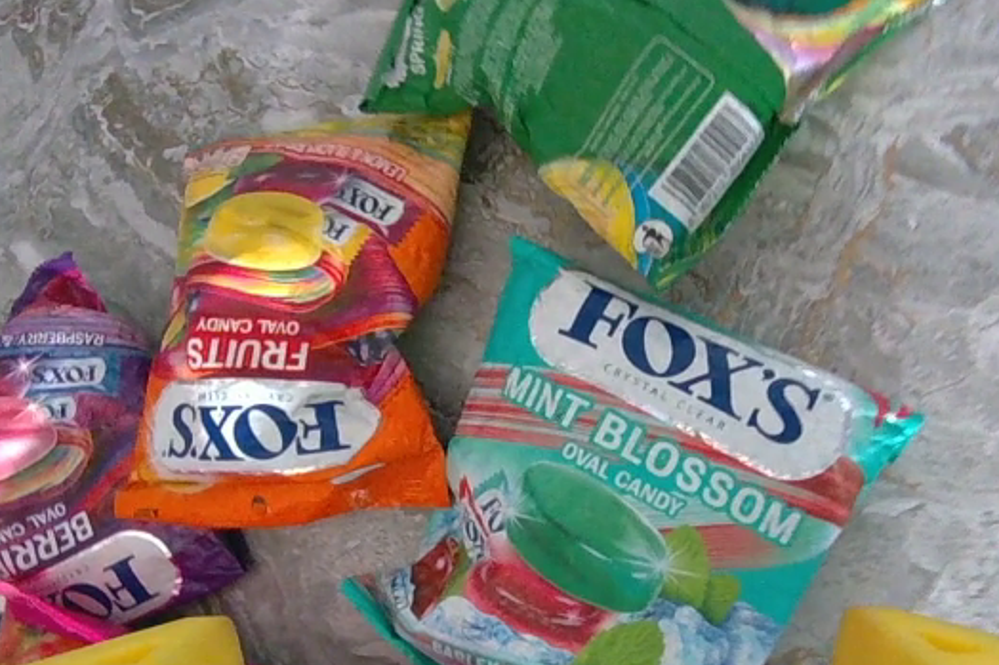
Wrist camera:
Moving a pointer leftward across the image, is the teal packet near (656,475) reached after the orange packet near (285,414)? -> no
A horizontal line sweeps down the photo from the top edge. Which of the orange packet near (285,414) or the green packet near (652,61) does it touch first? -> the green packet
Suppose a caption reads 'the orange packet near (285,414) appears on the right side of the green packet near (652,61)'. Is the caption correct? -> no
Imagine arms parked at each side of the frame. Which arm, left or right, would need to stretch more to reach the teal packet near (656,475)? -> left
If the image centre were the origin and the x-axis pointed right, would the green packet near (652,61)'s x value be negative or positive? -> positive
